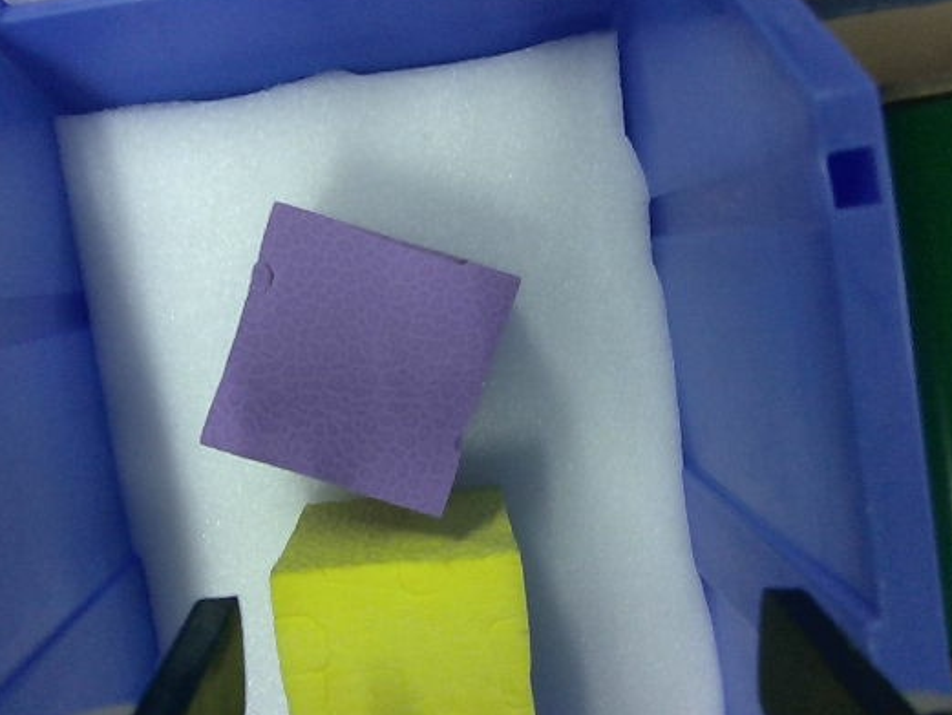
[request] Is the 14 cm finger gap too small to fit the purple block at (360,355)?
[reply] no
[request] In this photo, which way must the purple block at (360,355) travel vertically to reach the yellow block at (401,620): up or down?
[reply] down
